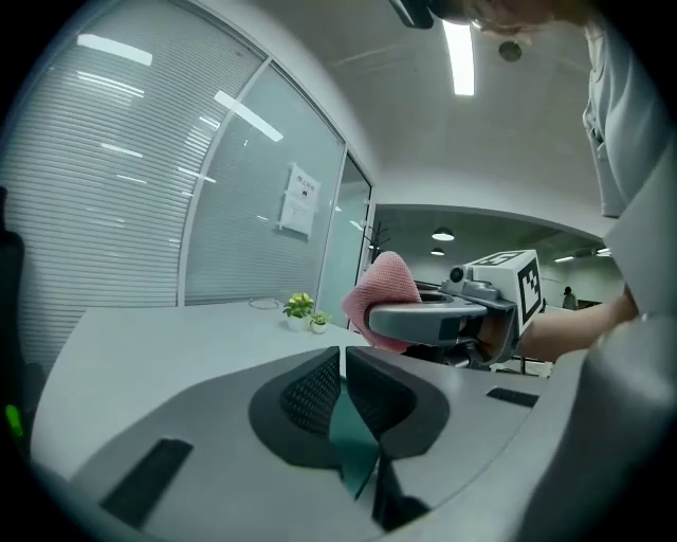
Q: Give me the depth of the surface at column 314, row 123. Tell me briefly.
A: About 1.03 metres.
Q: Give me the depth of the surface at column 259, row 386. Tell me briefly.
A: About 0.06 metres.
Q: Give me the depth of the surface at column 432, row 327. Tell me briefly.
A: About 0.11 metres.
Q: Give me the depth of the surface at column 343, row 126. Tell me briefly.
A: About 1.33 metres.
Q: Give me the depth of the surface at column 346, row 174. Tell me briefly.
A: About 1.64 metres.
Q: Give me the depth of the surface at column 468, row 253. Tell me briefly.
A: About 2.98 metres.
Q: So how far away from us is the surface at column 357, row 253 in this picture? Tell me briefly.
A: 2.20 metres or so.
